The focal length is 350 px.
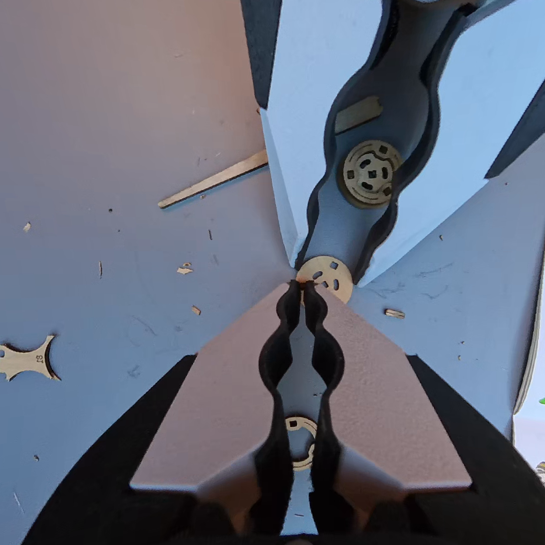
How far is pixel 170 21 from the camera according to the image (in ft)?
0.548

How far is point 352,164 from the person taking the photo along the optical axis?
15.2 cm

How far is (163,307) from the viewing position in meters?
0.161

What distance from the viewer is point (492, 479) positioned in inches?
2.22

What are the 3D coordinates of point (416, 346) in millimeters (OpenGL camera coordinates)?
(67, -35, -153)

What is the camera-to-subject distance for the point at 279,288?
12.8 cm

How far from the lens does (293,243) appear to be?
0.459ft

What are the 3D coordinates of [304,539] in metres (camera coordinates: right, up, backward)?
(0.005, -0.041, -0.048)

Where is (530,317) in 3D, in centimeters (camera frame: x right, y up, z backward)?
(12.1, -2.2, -15.1)

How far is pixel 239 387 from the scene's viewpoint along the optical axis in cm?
8.4

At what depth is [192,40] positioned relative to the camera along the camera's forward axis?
0.166 metres

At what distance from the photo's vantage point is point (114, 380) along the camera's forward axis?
161mm
